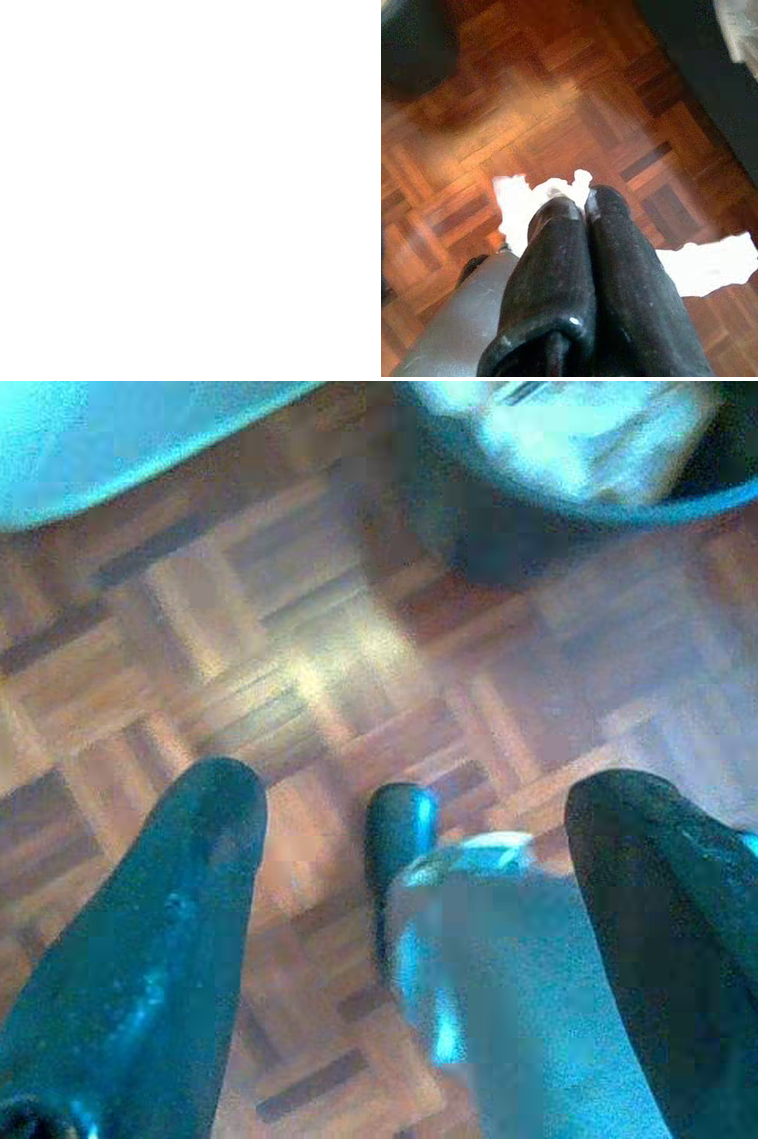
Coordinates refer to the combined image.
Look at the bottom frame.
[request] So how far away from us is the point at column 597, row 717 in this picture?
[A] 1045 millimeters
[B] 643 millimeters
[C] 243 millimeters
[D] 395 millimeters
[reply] [B]
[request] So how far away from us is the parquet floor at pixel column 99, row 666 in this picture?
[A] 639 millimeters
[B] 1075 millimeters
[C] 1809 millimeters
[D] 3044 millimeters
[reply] [A]
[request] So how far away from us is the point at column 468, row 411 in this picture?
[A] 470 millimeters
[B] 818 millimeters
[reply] [A]
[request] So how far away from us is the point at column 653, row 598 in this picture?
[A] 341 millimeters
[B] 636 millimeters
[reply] [B]
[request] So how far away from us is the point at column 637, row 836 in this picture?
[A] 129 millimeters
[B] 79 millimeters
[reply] [B]
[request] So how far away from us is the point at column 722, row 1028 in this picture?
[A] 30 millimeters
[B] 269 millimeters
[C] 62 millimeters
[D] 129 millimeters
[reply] [C]
